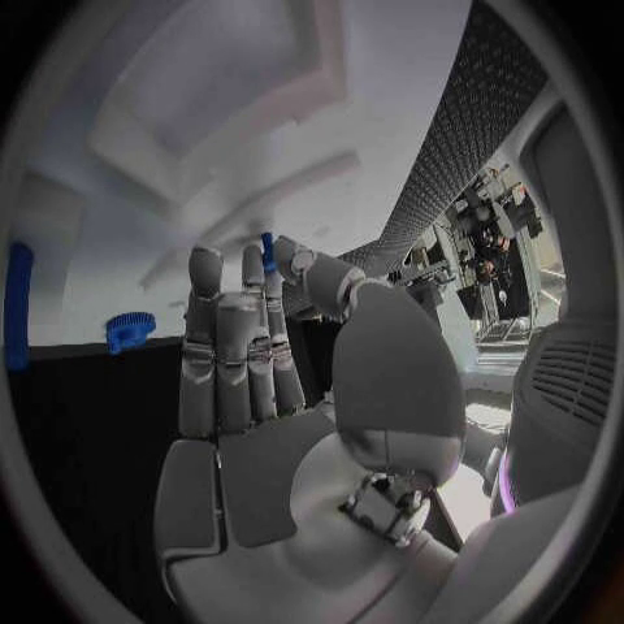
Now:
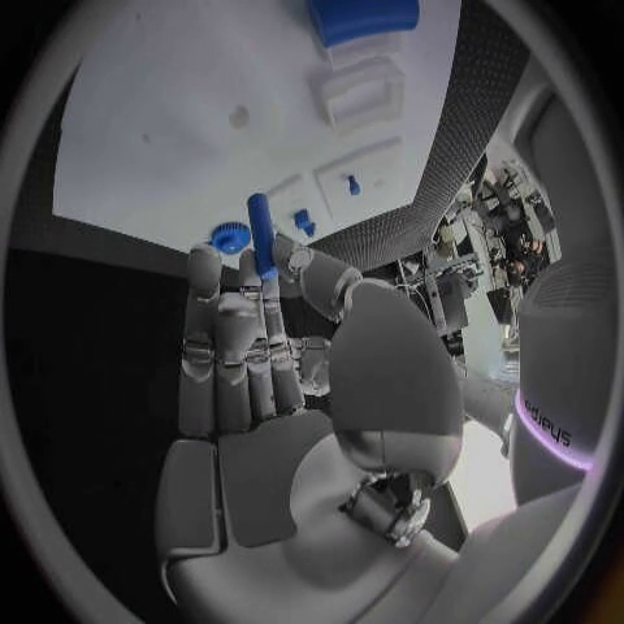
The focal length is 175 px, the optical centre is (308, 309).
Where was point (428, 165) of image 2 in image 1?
[407, 190]
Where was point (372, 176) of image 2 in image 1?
[311, 221]
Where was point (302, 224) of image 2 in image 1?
hidden
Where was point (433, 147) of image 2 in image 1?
[418, 163]
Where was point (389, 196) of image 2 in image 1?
[346, 238]
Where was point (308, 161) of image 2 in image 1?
[180, 230]
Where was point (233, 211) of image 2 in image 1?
[117, 305]
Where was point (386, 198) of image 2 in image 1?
[342, 240]
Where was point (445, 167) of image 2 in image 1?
[430, 190]
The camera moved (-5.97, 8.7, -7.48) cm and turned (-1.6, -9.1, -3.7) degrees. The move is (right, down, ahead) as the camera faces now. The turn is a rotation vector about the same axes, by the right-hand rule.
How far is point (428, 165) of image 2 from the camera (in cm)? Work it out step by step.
Match in image 1: (407, 190)
Lens distortion: too large to triangulate
Estimated depth ≈ 19.7 cm
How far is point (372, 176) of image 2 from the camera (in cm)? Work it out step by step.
Match in image 1: (311, 221)
Lens distortion: too large to triangulate
Estimated depth ≈ 20.1 cm
